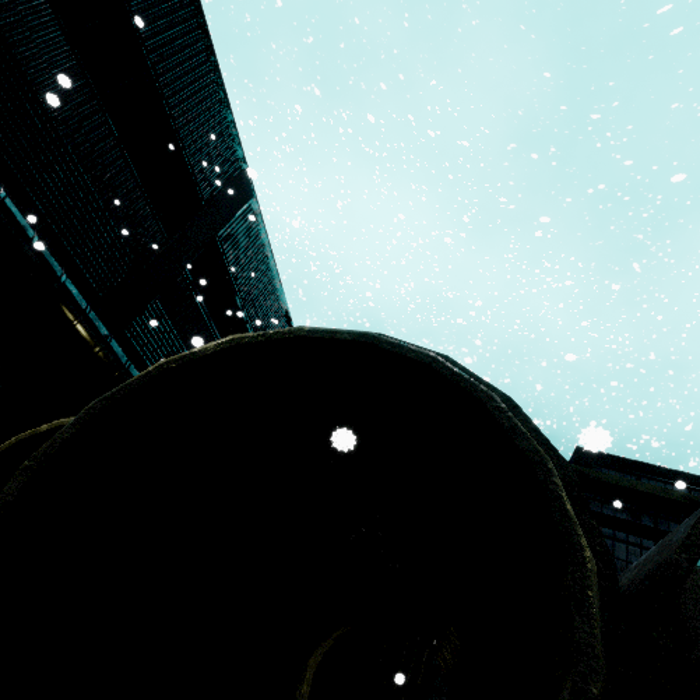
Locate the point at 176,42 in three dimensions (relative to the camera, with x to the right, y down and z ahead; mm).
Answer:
(-4459, -7883, 12576)

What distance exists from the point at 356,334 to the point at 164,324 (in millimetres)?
13230

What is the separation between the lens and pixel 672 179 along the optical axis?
4.11 m

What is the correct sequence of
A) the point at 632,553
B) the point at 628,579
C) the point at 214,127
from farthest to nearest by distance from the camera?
the point at 214,127 > the point at 632,553 > the point at 628,579

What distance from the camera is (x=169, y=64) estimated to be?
41.0ft

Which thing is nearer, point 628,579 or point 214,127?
point 628,579

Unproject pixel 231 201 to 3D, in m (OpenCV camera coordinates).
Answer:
(-3.88, -4.78, 15.40)

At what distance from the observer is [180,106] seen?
1306cm

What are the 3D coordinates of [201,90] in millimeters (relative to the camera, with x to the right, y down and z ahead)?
(-4188, -7317, 13667)

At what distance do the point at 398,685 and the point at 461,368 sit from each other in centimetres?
714

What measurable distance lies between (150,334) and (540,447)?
13594mm

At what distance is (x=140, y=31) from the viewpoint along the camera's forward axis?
37.9 ft

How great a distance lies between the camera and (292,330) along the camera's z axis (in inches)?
75.2

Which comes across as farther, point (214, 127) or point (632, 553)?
point (214, 127)

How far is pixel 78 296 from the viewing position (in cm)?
950

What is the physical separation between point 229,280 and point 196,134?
4.58 m

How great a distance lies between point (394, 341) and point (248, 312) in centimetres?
1662

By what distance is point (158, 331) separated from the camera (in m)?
13.7

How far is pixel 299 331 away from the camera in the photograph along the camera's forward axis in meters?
1.90

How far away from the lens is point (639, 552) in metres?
7.66

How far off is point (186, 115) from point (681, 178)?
1288cm

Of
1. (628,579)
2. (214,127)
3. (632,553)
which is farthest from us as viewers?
(214,127)
